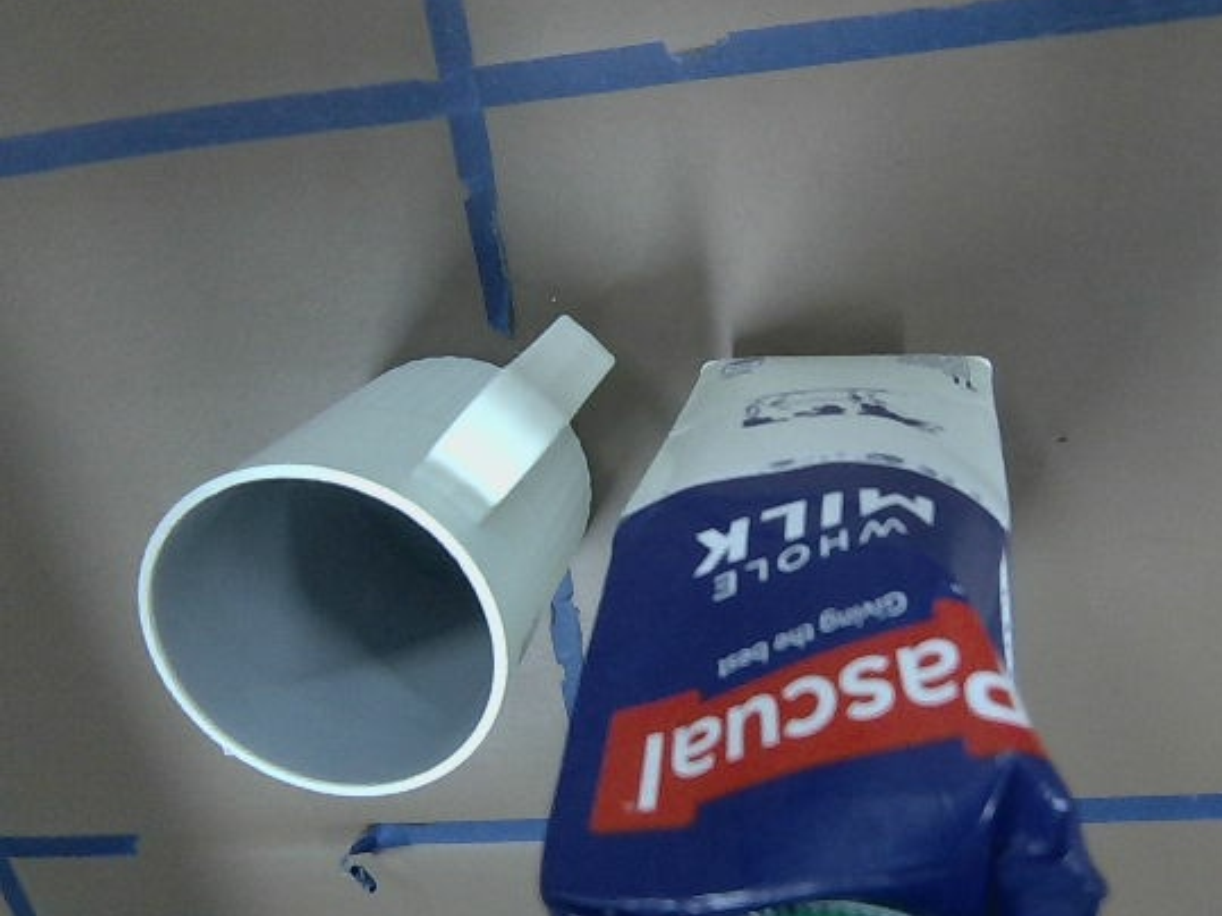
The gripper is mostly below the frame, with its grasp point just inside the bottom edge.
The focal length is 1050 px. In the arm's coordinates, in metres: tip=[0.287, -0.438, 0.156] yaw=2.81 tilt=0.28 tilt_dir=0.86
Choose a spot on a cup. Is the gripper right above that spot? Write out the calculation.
Cup: at (345, 592)
Going straight down, the gripper lands at: (828, 529)
Gap right in the picture ~ -0.129 m
Gap up in the picture ~ -0.005 m
Picture right, in the arm's axes = (cos(yaw), sin(yaw)) = (cos(2.81), sin(2.81)) = (-0.946, 0.326)
Picture up, in the arm's axes = (-sin(yaw), cos(yaw)) = (-0.326, -0.946)
Move = gap right * picture right + gap up * picture up = -0.129 * (-0.946, 0.326) + (-0.005) * (-0.326, -0.946) = (0.124, -0.037) m
Target = tip + move = (0.287, -0.438) + (0.124, -0.037) = (0.411, -0.475) m
Length of the move = sqrt(0.124**2 + (-0.037)**2) = 0.129 m
Lined up (within 0.02 m)? 0.129 >= 0.02, so no
